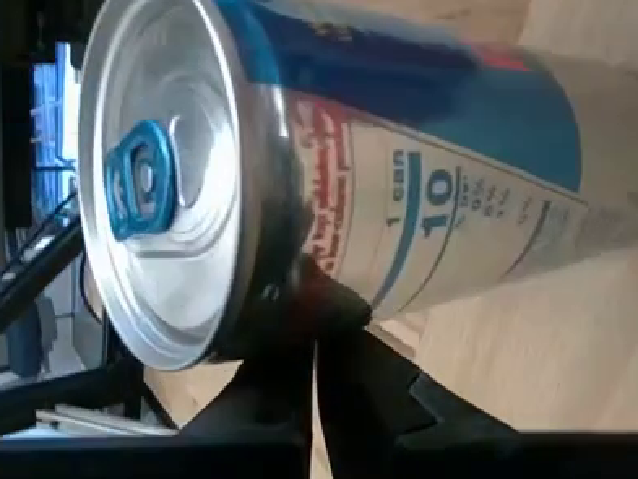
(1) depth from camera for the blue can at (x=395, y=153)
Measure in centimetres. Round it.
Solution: 8 cm.
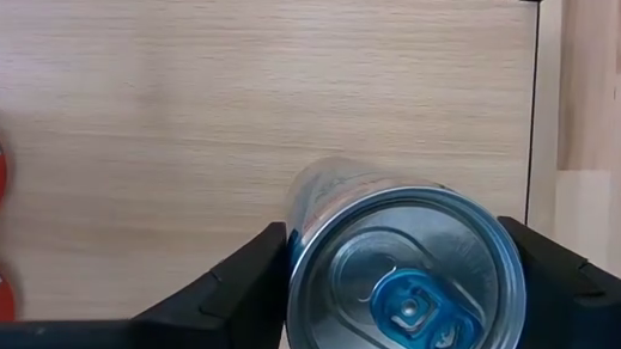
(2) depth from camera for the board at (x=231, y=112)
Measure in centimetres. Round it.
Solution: 20 cm.
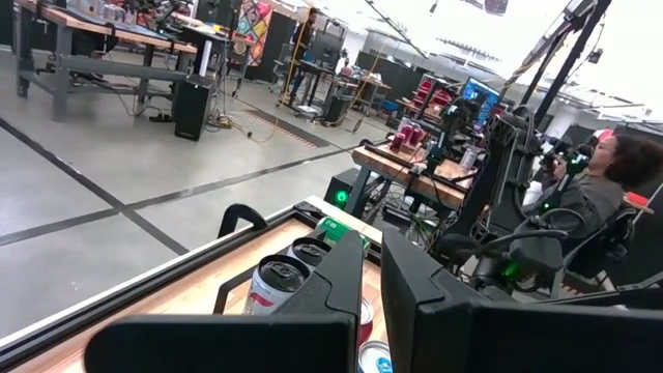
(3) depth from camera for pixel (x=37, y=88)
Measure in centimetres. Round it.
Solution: 332 cm.
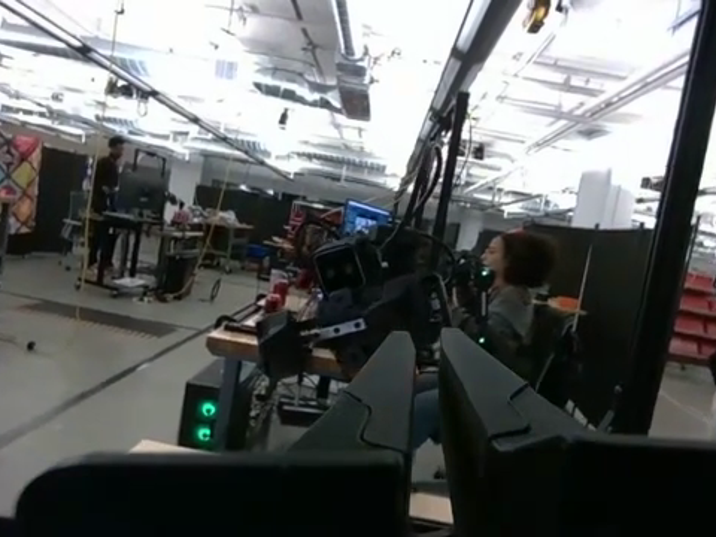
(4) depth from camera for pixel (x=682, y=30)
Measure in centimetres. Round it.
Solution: 322 cm.
